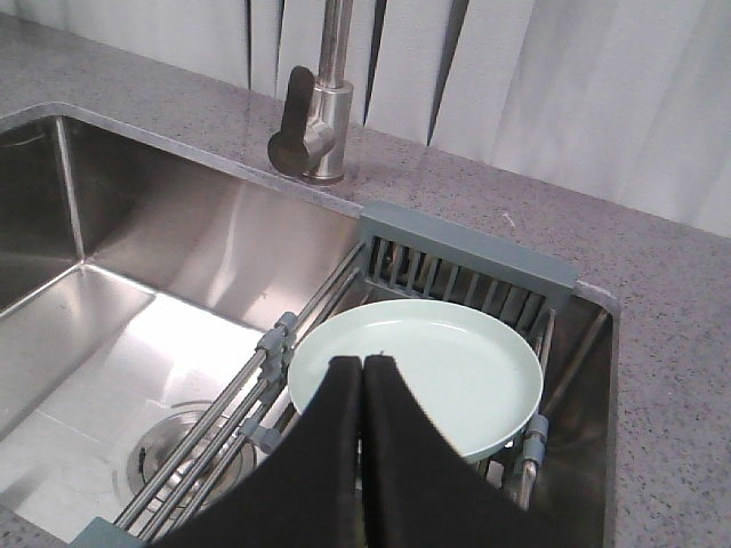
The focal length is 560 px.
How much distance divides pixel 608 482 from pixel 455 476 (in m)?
0.30

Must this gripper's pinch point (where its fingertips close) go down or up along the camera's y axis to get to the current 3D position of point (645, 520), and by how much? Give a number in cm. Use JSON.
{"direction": "down", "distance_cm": 11.0}

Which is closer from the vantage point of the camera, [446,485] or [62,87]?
[446,485]

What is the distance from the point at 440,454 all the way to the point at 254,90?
26.53 inches

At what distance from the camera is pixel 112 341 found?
613mm

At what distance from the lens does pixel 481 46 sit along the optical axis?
56.6 cm

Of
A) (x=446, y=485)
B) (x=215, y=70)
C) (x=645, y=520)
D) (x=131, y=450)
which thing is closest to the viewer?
(x=446, y=485)

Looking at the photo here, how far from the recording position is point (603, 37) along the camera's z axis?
0.53m

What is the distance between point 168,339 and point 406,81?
0.38 metres

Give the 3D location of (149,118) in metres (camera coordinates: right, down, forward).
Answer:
(-0.225, -0.144, 0.602)

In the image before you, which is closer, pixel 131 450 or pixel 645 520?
pixel 645 520

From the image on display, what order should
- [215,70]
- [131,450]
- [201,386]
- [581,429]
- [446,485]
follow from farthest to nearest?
1. [215,70]
2. [201,386]
3. [131,450]
4. [581,429]
5. [446,485]

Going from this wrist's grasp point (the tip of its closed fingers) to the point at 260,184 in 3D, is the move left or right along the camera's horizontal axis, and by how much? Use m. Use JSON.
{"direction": "left", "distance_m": 0.100}

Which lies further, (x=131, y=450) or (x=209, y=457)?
(x=131, y=450)

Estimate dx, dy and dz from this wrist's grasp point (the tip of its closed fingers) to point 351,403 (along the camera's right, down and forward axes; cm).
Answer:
(-0.2, -0.5, -2.6)

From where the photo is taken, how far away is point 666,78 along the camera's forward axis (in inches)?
20.63

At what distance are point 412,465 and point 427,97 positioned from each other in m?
0.58

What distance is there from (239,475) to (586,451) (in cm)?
23.2

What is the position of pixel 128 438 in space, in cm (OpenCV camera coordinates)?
(-21.5, 16.9, 52.5)

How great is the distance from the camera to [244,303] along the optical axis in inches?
24.82

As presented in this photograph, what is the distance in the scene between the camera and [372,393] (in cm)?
9.8

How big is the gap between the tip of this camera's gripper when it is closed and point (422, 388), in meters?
0.32

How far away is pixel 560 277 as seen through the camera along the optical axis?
469 millimetres

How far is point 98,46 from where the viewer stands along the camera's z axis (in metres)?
0.74

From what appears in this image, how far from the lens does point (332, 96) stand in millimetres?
495

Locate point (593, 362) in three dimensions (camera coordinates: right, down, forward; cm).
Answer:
(17.9, 8.4, 44.6)

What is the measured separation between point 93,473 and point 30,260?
10.42 inches
